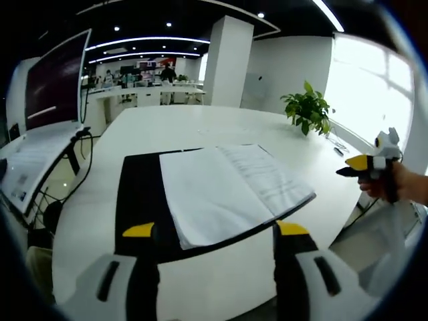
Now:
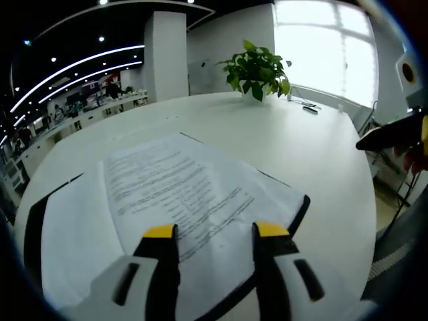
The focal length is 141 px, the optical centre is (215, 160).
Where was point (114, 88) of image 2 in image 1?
[171, 73]
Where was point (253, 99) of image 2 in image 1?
[300, 132]
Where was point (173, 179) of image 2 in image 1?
[265, 169]
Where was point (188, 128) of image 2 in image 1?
[262, 143]
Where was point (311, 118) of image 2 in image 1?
[338, 158]
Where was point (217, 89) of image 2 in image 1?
[269, 105]
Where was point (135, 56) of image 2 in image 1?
[195, 48]
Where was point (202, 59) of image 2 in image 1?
[260, 72]
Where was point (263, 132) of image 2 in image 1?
[303, 159]
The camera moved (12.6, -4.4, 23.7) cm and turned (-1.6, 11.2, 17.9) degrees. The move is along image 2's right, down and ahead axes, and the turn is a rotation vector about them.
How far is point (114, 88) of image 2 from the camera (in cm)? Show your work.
In image 1: (171, 73)
Lens distortion: too large to triangulate
Estimated depth ≈ 297.3 cm
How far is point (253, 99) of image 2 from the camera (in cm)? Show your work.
In image 1: (300, 132)
Lens distortion: too large to triangulate
Estimated depth ≈ 65.1 cm
